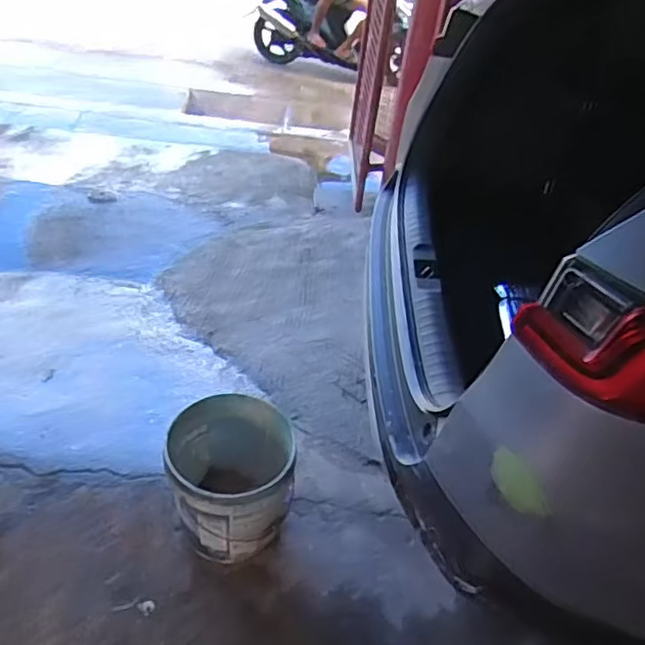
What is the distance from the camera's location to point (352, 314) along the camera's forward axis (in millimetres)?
2694

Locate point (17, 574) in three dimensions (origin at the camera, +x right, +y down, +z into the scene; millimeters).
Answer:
(-763, 629, 1566)

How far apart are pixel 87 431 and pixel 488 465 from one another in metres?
1.436

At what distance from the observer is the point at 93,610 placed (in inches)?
59.30

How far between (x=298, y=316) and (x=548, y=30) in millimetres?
1454

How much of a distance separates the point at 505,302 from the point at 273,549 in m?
0.904

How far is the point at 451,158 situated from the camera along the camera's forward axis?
6.619ft

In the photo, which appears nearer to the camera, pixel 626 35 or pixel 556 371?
pixel 556 371

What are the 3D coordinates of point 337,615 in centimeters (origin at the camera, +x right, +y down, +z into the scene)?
(3.7, 72.9, 155.8)

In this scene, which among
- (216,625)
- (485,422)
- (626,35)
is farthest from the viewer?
(626,35)

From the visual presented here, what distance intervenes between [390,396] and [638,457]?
0.617 metres

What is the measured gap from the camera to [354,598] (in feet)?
5.208

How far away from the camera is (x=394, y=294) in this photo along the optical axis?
1608mm

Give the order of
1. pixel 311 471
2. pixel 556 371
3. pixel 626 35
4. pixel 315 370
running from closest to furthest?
pixel 556 371 < pixel 626 35 < pixel 311 471 < pixel 315 370

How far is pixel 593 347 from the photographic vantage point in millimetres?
778

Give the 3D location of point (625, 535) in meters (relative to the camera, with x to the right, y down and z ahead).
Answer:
(0.429, 0.301, 0.885)

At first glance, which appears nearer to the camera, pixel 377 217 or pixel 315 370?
pixel 377 217

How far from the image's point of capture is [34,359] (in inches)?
92.83

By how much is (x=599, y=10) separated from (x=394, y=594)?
5.256ft

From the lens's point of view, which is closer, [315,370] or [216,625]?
[216,625]

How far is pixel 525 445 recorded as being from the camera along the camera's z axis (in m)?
0.910

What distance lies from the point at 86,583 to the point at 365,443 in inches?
35.35

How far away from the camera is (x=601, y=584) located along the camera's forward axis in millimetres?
941
